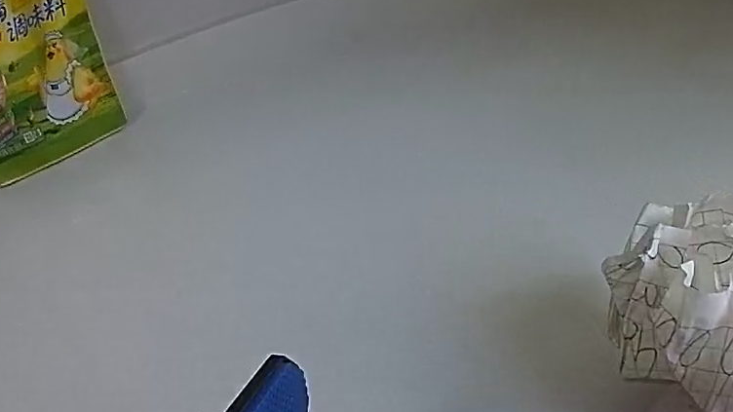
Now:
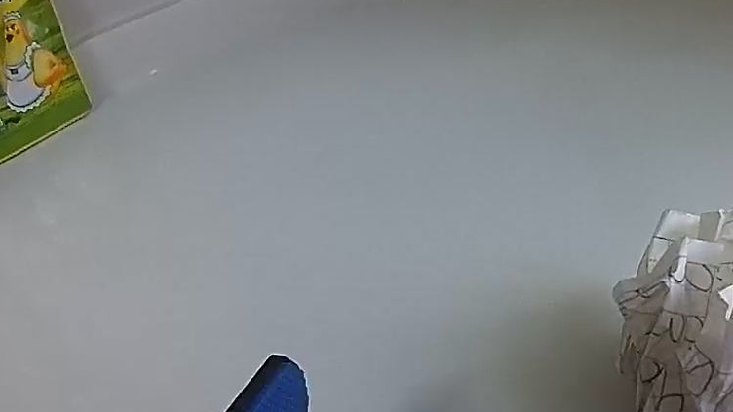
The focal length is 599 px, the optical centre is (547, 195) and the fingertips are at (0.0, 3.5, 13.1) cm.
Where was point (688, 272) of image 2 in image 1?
[661, 251]
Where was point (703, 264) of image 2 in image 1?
[674, 246]
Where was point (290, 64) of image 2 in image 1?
[314, 86]
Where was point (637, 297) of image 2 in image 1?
[620, 270]
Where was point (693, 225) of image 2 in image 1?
[668, 215]
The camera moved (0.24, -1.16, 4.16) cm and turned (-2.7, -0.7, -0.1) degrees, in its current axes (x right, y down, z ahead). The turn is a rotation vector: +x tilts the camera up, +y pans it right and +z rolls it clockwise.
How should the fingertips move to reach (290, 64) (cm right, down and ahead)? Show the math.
Same point in image 1: (314, 86)
Lens distortion: too large to triangulate
Estimated depth: about 31.3 cm
Right of the camera: about -14.6 cm
Down from the camera: about -7.4 cm
Offset = (right, down, depth) - fingertips = (-14.6, -7.4, 31.3) - (0.0, 3.5, 13.1) = (-14.6, -10.9, 18.2) cm
Would closing now pinch that exact spot? no
